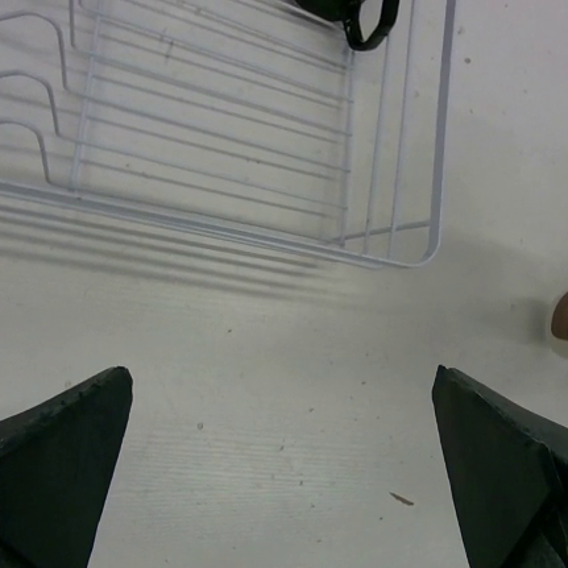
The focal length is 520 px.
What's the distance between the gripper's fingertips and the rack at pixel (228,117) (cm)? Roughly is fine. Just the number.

30

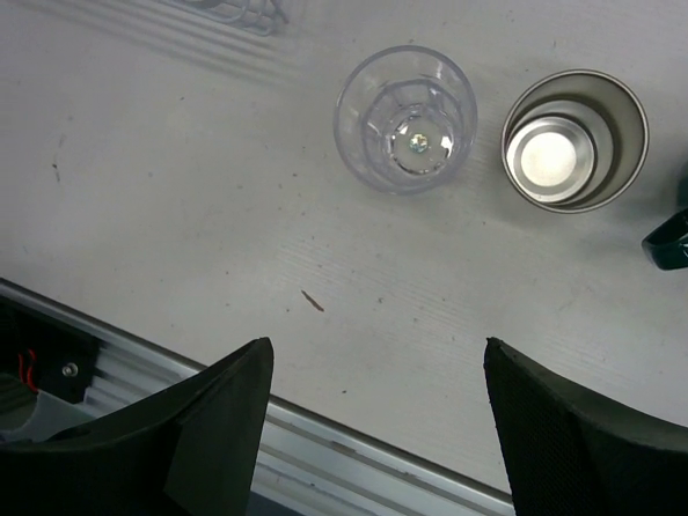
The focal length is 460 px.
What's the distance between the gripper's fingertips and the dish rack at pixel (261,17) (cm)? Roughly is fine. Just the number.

32

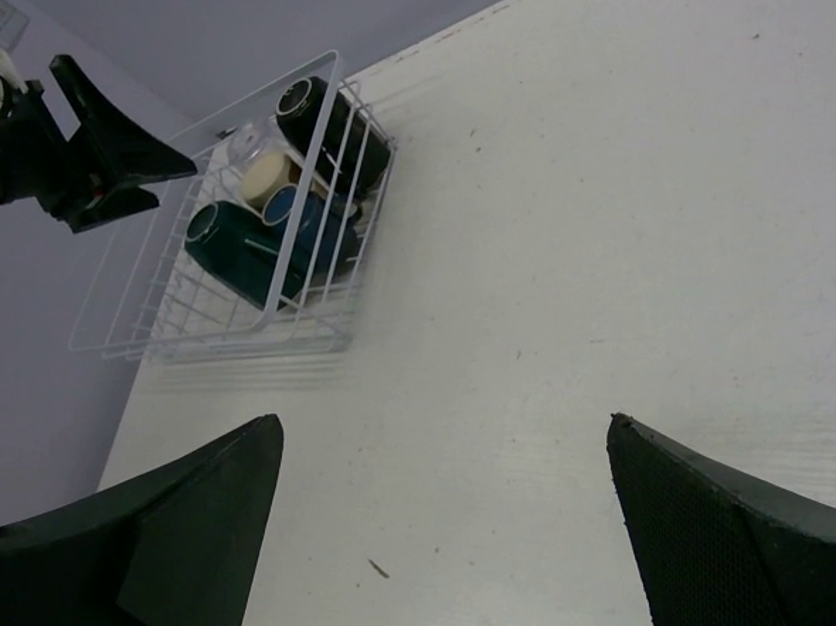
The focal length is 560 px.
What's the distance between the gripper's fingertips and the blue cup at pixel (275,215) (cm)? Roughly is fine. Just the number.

44

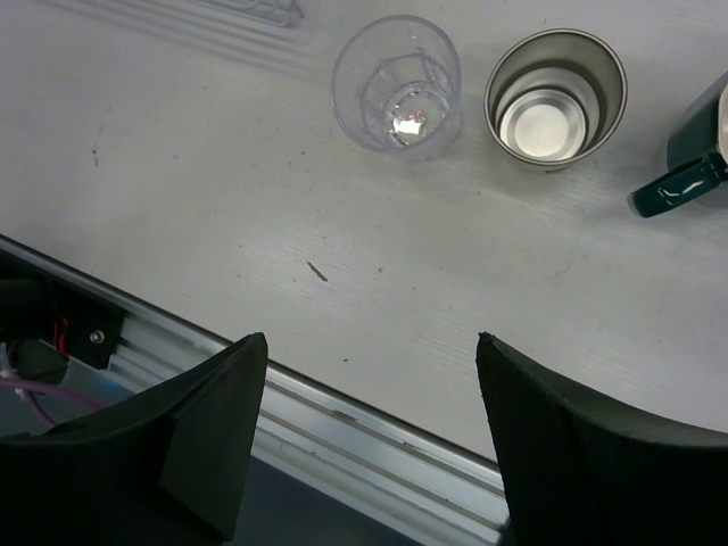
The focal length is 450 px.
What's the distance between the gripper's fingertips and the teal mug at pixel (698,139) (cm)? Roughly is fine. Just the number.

22

